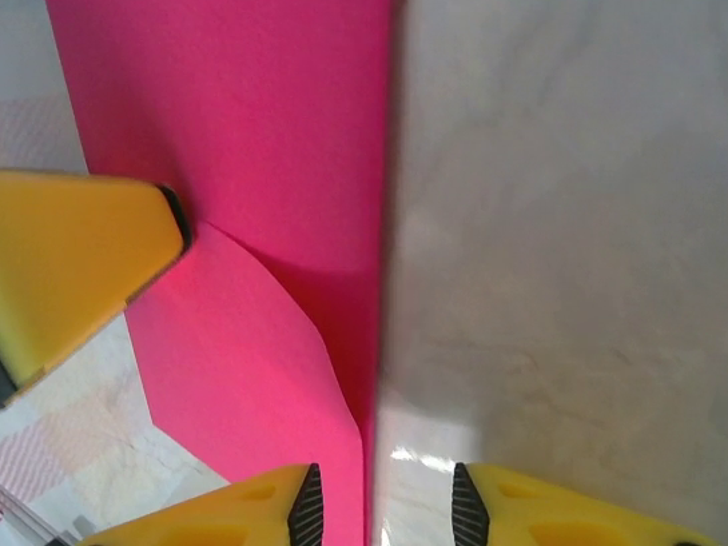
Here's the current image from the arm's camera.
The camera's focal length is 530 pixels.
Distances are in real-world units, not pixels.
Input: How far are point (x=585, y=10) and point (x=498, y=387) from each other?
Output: Point (x=585, y=10) and point (x=498, y=387) sit about 5.4 cm from each other.
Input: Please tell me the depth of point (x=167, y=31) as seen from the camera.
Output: Point (x=167, y=31) has a depth from the camera of 9.8 cm.
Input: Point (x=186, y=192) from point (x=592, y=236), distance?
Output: The actual distance between point (x=186, y=192) and point (x=592, y=236) is close to 8.5 cm.
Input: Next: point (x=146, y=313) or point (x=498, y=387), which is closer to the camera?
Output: Of point (x=146, y=313) and point (x=498, y=387), the shallower in depth is point (x=498, y=387).
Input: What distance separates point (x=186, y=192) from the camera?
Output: Point (x=186, y=192) appears at a camera distance of 11.5 cm.
